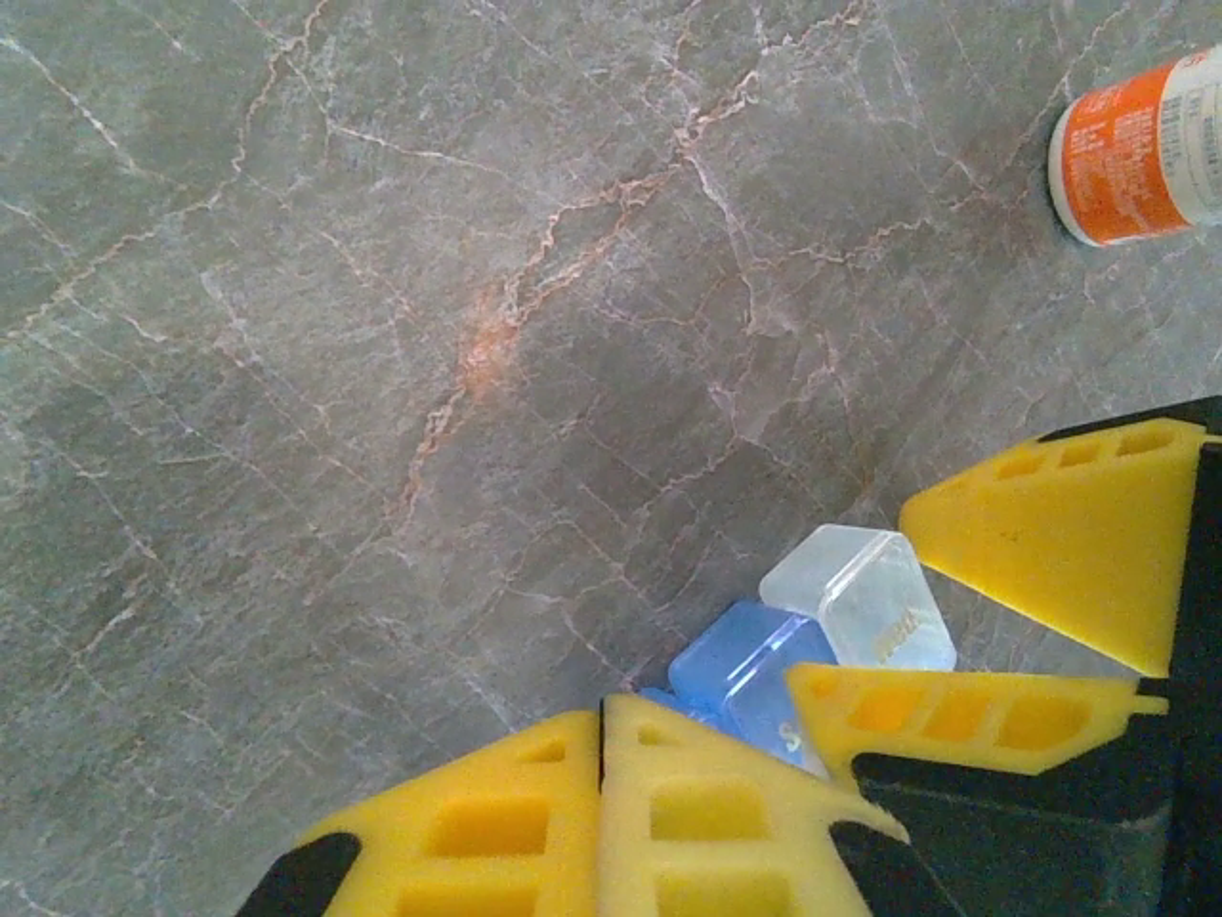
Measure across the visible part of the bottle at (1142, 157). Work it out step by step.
Actual size ≈ 4.2 cm
Opposite edges: (1129, 81), (1156, 235)
Size in the image = sqrt((1156 - 1129)^2 + (235 - 81)^2) = 156 px
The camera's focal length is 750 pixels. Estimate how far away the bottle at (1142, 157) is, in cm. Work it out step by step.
Distance = focal length * actual size / size in the image = 750 * 4.2 / 156 = 20.2 cm
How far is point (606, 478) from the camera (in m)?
0.15
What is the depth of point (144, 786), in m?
0.11
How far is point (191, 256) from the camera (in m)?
0.11
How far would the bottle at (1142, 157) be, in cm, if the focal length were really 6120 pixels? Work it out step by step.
Distance = focal length * actual size / size in the image = 6120 * 4.2 / 156 = 164.8 cm
